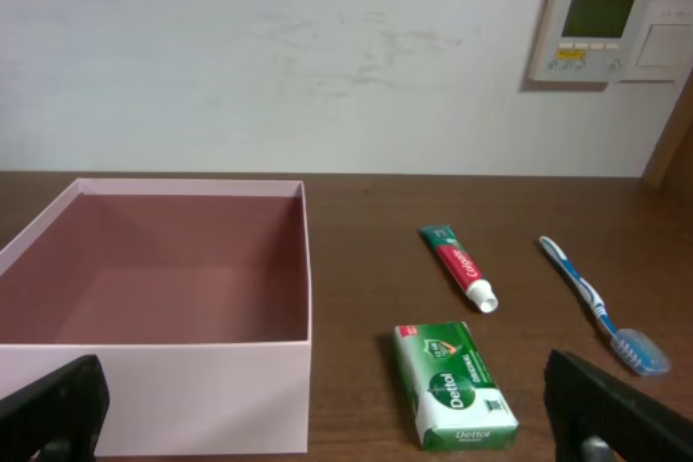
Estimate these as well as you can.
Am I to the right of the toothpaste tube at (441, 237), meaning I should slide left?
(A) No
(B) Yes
(A) No
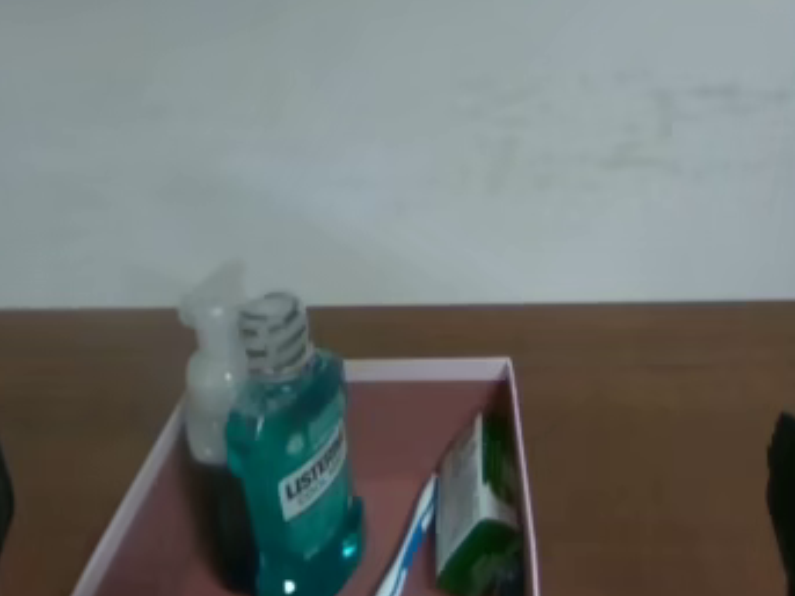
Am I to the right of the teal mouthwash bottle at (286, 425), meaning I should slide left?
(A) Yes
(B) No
(A) Yes
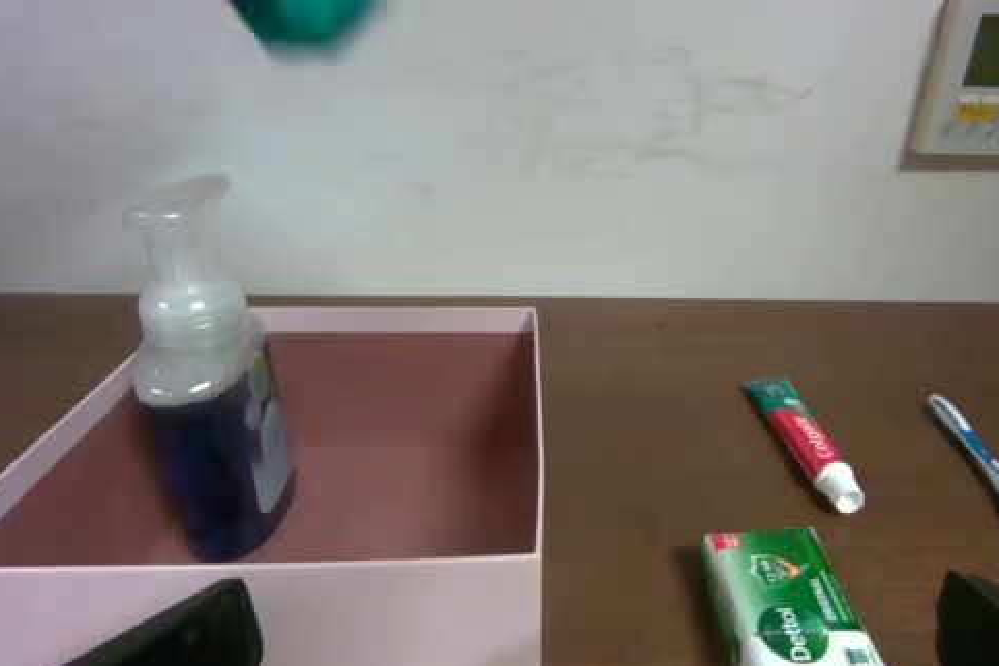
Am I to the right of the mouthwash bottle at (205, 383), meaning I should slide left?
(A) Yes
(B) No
(A) Yes
